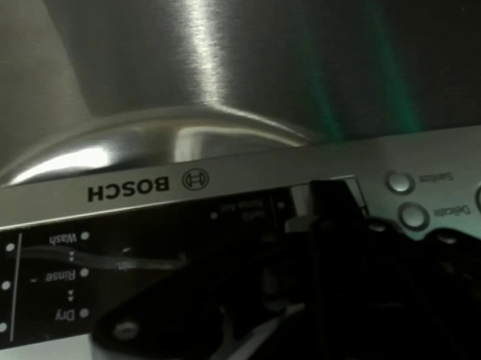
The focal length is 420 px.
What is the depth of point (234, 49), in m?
0.27
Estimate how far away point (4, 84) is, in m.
0.24
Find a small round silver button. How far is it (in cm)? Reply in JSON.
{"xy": [411, 213], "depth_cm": 17.7}
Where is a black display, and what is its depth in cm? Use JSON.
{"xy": [74, 264], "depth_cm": 16.3}
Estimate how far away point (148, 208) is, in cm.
17.5
